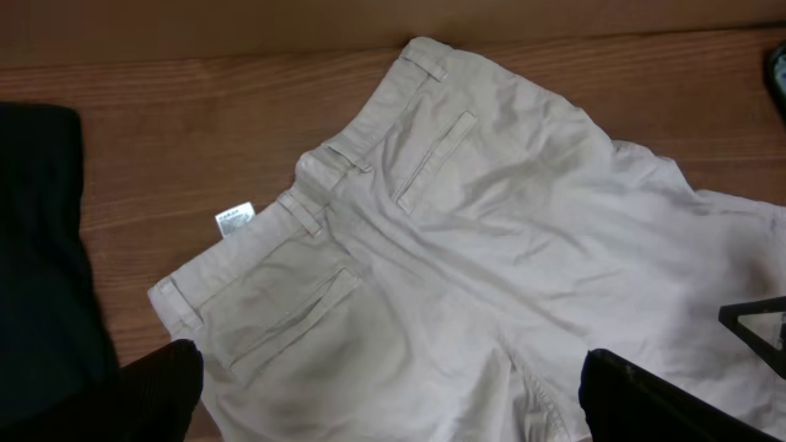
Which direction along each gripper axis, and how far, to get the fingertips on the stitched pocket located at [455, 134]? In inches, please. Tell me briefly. Move 2.6 inches right, 1.3 inches down and 14.3 inches forward.
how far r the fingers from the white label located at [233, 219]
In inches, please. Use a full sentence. From the fingertips, the distance to the white label located at [233, 219] comes to 13.7 inches.
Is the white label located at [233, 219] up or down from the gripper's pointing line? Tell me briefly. It's down in the gripper's frame.
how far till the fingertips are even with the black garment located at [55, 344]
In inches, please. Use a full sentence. Moving straight along its axis, the tool tip reaches the level of the black garment located at [55, 344] after 7.6 inches.
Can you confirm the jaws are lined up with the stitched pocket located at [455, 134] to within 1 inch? No
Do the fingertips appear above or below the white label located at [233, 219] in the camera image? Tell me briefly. In the camera image, the fingertips are below the white label located at [233, 219].
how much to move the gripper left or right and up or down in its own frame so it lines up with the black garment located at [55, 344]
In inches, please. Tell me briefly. Go 11.8 inches left and 7.0 inches down.
